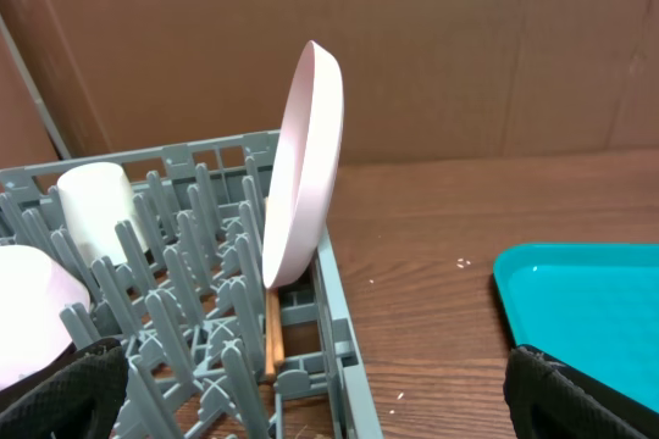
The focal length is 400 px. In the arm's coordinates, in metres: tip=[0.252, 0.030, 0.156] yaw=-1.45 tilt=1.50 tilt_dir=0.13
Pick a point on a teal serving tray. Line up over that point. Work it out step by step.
Teal serving tray: at (605, 300)
Spot straight below the gripper: below the image
Offset right in the image ≈ 0.219 m
Offset up in the image ≈ 0.179 m
Image right, in the arm's axes = (cos(yaw), sin(yaw)) = (cos(-1.45), sin(-1.45)) = (0.121, -0.993)
Image up, in the arm's axes = (-sin(yaw), cos(yaw)) = (0.993, 0.121)
Move = offset right × image right + offset up × image up = 0.219 × (0.121, -0.993) + 0.179 × (0.993, 0.121) = (0.204, -0.196) m
Goal = tip + move = (0.252, 0.030) + (0.204, -0.196) = (0.456, -0.166) m
Length of the move = √(0.204² + (-0.196)²) = 0.283 m
Lined up already (within 0.02 m)? 0.283 ≥ 0.02, so no
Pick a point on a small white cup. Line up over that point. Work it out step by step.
Small white cup: at (93, 187)
Spot straight below the gripper: below the image
Offset right in the image ≈ -0.210 m
Offset up in the image ≈ 0.257 m
Image right, in the arm's axes = (cos(yaw), sin(yaw)) = (cos(-1.45), sin(-1.45)) = (0.121, -0.993)
Image up, in the arm's axes = (-sin(yaw), cos(yaw)) = (0.993, 0.121)
Move = offset right × image right + offset up × image up = -0.210 × (0.121, -0.993) + 0.257 × (0.993, 0.121) = (0.230, 0.240) m
Goal = tip + move = (0.252, 0.030) + (0.230, 0.240) = (0.482, 0.270) m
Length of the move = √(0.230² + 0.240²) = 0.332 m
Lined up already (within 0.02 m)? 0.332 ≥ 0.02, so no
